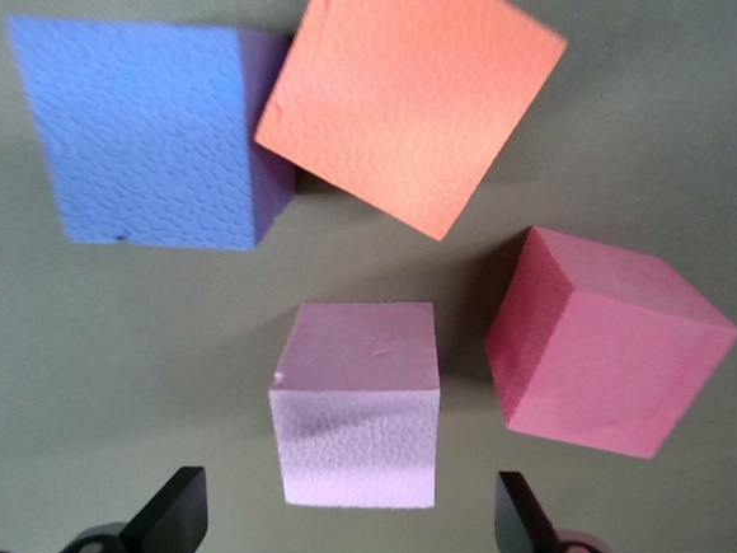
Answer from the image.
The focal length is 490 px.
**Question:** Are my fingertips within 14cm of the pink cube located at column 602, row 342? True or false?
**Answer:** true

**Question:** Please state the horizontal and vertical adjustment that aligns the gripper's axis with the purple block located at column 355, row 394. Give it in cm.
**Answer:** right 0.1cm and up 3.2cm

**Question:** What advance is still needed to bring the fingertips level with the purple block located at column 355, row 394 (cm)?
**Answer:** 1.0cm

